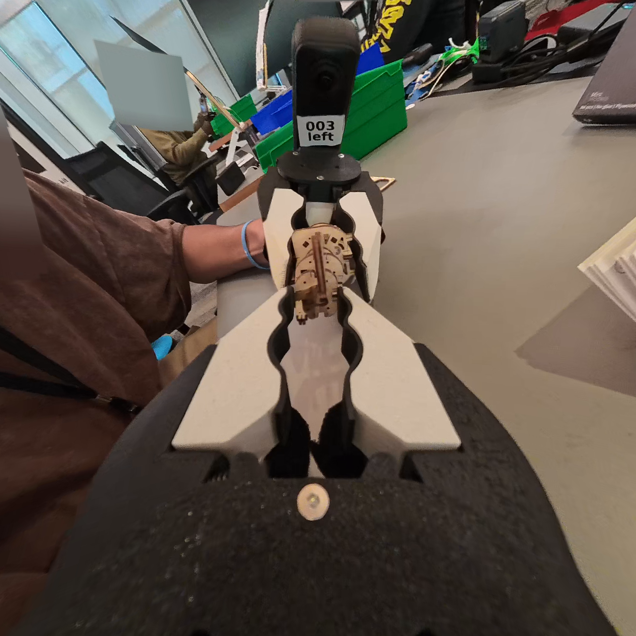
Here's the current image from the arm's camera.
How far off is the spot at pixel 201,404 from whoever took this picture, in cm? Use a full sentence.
The z-distance from the camera to the spot at pixel 201,404 is 7.3 cm.
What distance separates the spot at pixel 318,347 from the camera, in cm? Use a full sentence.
The distance from the camera to the spot at pixel 318,347 is 24.9 cm.
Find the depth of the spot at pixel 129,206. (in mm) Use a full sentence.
The estimated depth of the spot at pixel 129,206 from the camera is 1302 mm.
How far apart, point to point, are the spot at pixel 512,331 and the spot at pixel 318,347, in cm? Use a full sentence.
The straight-line distance between the spot at pixel 512,331 and the spot at pixel 318,347 is 14.9 cm.
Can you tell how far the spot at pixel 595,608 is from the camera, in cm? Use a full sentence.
In camera coordinates, the spot at pixel 595,608 has a depth of 4.1 cm.
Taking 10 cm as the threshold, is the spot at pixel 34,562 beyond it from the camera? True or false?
True.
